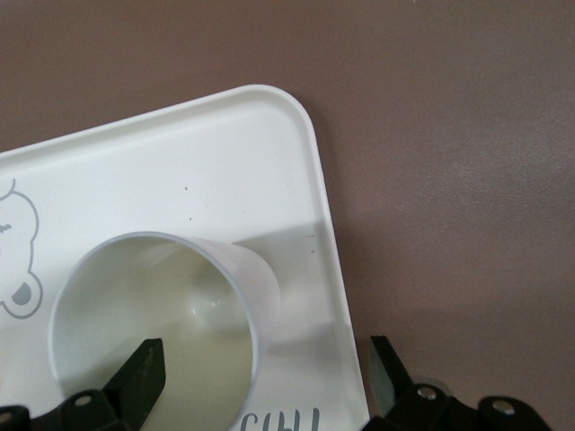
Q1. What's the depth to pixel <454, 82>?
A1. Estimated at 18.1 centimeters.

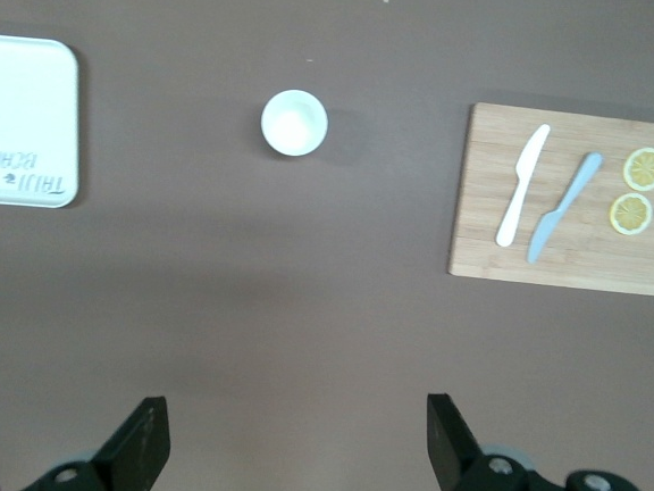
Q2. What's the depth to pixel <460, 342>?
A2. Estimated at 65.5 centimeters.

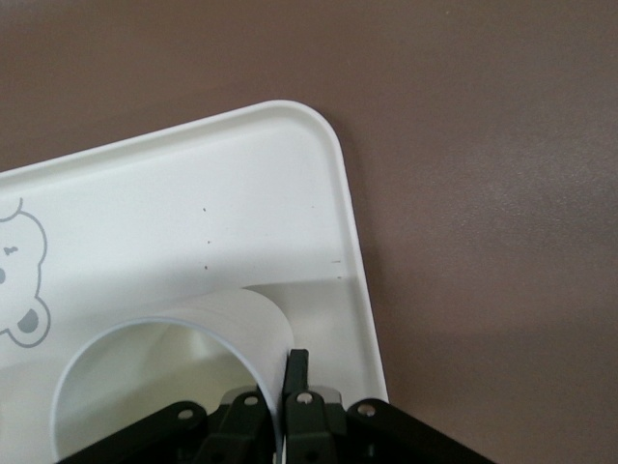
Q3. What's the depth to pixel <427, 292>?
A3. Estimated at 18.7 centimeters.

